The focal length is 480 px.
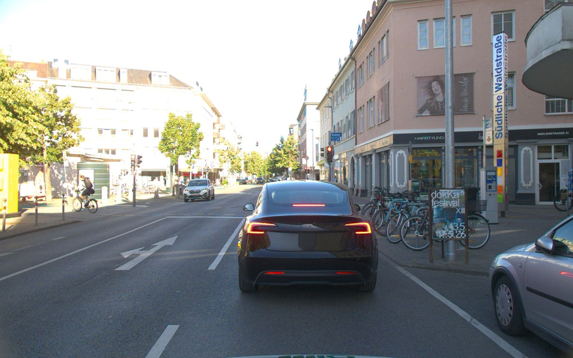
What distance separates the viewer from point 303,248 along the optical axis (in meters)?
5.71

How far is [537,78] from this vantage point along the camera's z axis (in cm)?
1156

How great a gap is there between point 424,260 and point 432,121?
63.6 feet

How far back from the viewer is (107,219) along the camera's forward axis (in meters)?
19.9

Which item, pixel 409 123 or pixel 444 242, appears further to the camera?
pixel 409 123

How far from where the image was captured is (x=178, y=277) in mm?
7367

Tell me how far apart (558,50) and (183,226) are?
11.1 metres

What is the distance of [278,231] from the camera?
5779mm

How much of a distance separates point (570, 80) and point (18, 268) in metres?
12.8

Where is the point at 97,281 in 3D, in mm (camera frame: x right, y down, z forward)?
(-2873, 1495, 7157)

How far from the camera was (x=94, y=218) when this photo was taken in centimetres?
2056

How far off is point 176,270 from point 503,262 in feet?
16.7

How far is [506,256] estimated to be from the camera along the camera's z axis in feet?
16.6

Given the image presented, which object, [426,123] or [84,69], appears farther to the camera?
[84,69]

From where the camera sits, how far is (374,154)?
3280cm

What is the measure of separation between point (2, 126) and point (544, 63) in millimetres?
19714

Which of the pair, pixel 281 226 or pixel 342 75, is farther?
pixel 342 75

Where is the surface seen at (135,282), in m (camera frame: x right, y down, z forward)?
(-2.31, 1.49, 7.14)

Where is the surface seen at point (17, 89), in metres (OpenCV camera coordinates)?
(-11.83, -3.57, 20.80)

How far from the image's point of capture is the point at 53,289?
6.71 metres

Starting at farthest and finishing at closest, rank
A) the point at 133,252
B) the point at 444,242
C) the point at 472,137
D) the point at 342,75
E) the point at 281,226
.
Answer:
the point at 342,75 → the point at 472,137 → the point at 133,252 → the point at 444,242 → the point at 281,226

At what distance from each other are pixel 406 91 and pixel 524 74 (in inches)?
651

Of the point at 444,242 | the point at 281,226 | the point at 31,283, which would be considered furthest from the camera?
the point at 444,242
